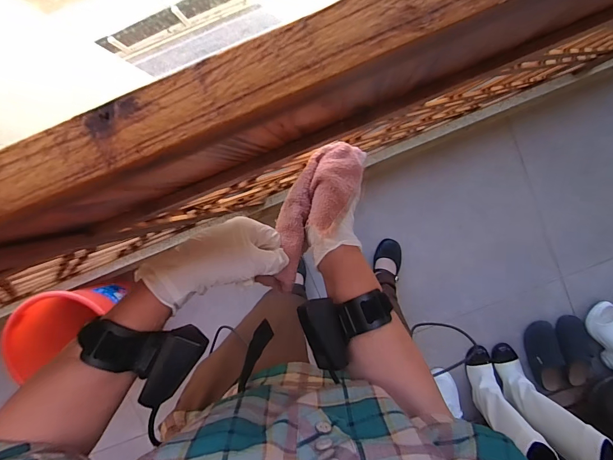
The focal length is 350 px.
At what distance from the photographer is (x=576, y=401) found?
3.782ft

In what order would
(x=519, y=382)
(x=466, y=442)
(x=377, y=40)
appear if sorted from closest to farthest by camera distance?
1. (x=377, y=40)
2. (x=466, y=442)
3. (x=519, y=382)

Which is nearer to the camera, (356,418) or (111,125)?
(111,125)

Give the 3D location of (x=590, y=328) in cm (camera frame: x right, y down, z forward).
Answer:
(95.3, 33.0, 110.9)

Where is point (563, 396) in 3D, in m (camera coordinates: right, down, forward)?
(0.883, 0.570, 1.140)

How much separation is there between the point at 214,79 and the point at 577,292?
1429mm

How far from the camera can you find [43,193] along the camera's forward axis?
0.492 feet

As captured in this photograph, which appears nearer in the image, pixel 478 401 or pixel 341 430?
pixel 341 430

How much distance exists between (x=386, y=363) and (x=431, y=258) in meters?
1.017

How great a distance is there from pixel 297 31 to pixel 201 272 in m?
0.240

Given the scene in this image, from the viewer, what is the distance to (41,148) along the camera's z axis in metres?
0.148

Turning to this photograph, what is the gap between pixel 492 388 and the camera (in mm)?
1074

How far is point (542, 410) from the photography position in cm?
97.3

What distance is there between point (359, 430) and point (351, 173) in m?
0.252

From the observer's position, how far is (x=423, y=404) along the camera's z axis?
0.323 meters

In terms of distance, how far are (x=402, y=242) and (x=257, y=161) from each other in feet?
3.521

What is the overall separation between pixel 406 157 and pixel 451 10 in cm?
112.1

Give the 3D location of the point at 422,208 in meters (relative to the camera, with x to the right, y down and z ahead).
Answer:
(0.429, -0.077, 1.265)

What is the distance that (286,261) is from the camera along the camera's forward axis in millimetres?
378

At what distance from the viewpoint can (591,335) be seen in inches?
43.55

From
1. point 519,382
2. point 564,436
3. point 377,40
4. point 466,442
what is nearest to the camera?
point 377,40

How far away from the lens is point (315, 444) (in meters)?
0.262

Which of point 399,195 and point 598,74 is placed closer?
point 598,74
